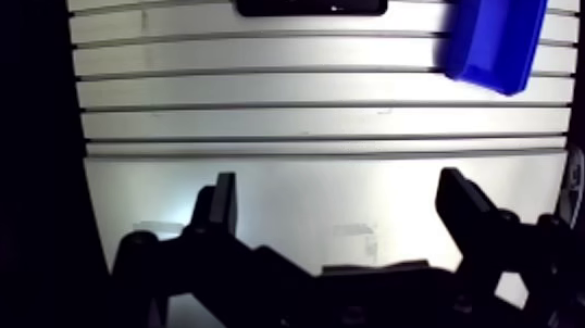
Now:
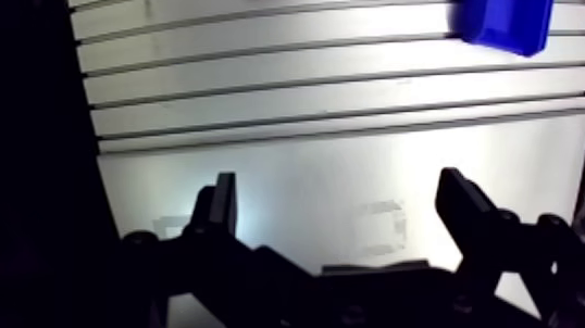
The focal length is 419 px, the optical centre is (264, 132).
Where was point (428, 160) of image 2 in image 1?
[404, 187]
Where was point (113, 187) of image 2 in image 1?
[98, 189]
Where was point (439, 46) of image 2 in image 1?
[423, 79]
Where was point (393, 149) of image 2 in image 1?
[370, 175]
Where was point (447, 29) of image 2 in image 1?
[431, 64]
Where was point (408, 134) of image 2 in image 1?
[386, 161]
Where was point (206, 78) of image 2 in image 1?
[195, 93]
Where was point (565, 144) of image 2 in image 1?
[540, 181]
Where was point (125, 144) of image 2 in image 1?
[112, 149]
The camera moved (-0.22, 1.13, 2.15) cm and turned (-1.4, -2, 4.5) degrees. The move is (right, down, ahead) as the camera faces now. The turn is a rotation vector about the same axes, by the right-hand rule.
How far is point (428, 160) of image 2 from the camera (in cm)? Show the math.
Match in image 1: (404, 187)
Lens distortion: too large to triangulate
Depth ≈ 57.7 cm
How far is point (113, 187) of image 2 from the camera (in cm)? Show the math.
Match in image 1: (98, 189)
Lens distortion: too large to triangulate
Depth ≈ 62.1 cm
